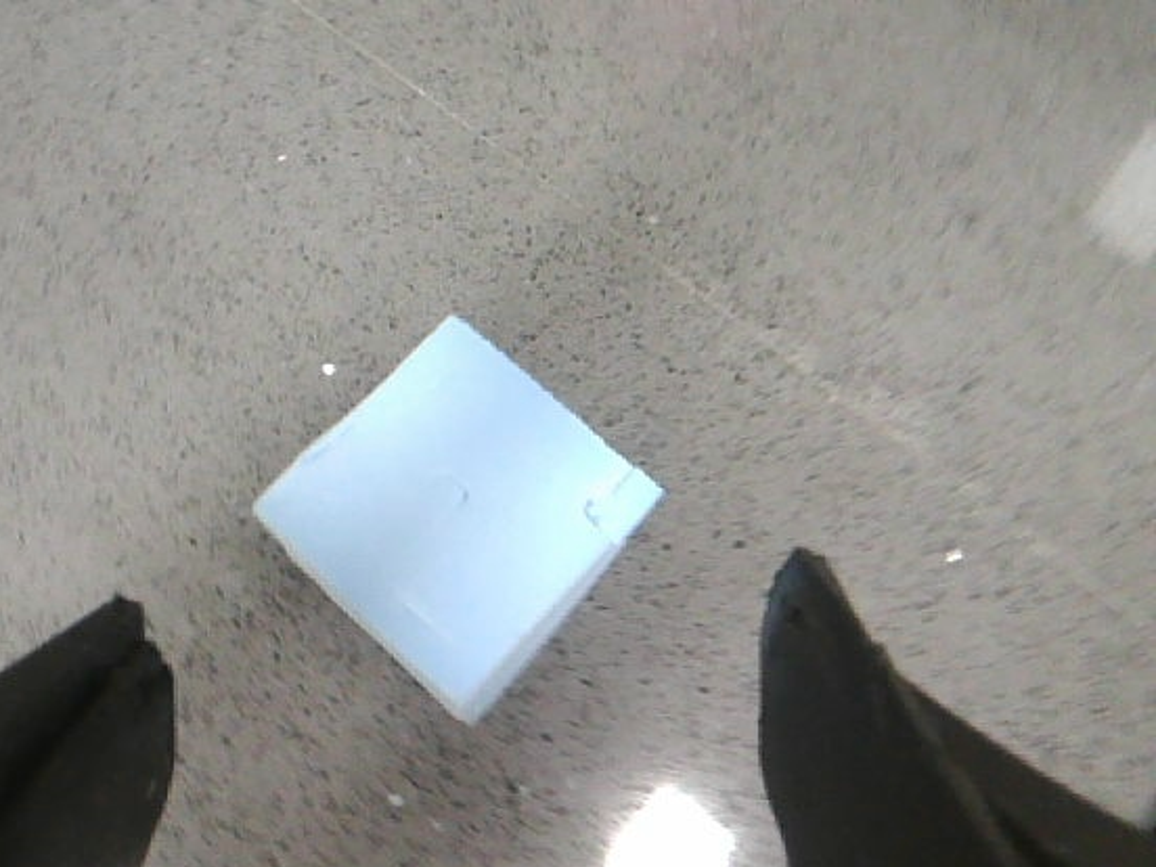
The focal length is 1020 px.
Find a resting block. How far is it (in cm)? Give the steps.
Pixel: (459, 512)
Edges: (357, 620), (559, 405)
Span in the image = sqrt((559 - 357)^2 + (620 - 405)^2) = 295 px
Real span ≈ 6.0 cm
Depth = focal length * real span / span in the image = 1020 * 6.0 / 295 = 20.7 cm
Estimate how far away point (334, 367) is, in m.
0.343
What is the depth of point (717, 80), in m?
0.378
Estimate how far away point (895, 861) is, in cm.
8.5
